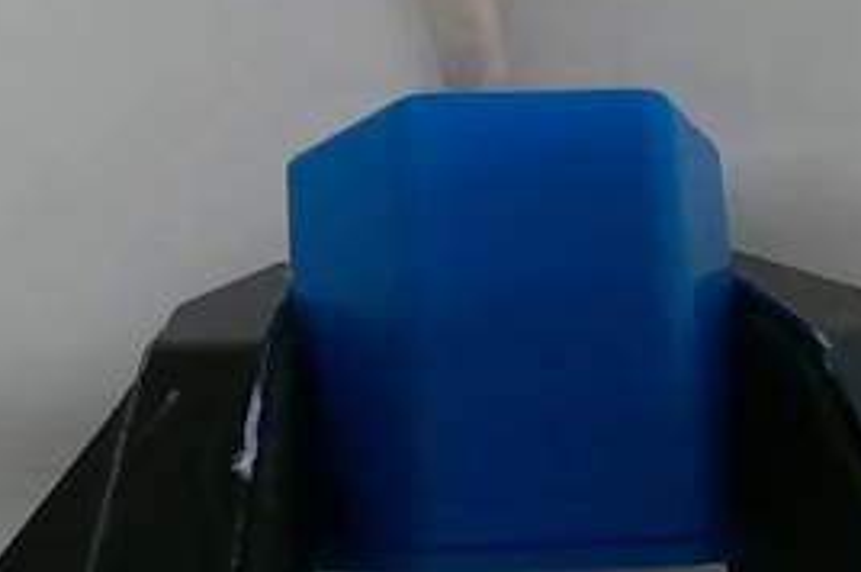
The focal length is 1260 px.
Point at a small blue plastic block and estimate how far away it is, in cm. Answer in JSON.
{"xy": [509, 255], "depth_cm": 7.7}
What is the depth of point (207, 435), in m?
0.070
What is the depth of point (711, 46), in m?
0.110
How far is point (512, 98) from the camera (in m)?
0.079
